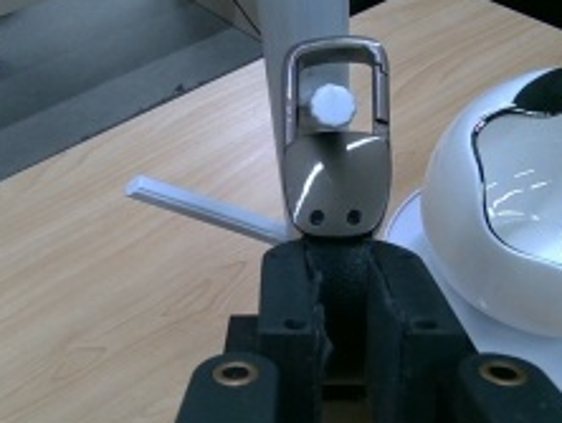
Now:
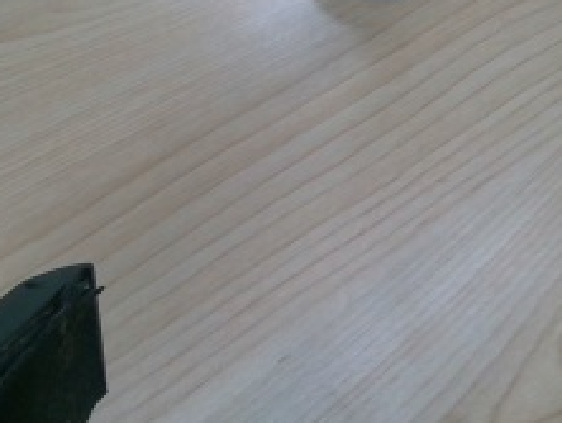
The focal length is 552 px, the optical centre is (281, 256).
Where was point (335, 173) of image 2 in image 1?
out of view
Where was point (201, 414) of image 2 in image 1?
out of view
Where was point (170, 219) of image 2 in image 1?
out of view
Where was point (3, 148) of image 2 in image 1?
out of view
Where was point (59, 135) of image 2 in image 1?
out of view
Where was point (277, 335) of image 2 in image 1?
out of view
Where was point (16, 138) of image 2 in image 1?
out of view
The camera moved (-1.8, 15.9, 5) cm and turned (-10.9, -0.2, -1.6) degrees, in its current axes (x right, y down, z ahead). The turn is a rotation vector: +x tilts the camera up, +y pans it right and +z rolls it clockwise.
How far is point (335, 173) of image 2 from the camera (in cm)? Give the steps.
Same point in image 1: out of view, so can't triangulate
Depth by eye ≈ 18.4 cm
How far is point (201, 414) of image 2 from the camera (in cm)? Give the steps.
Same point in image 1: out of view, so can't triangulate
Depth by eye ≈ 14.7 cm
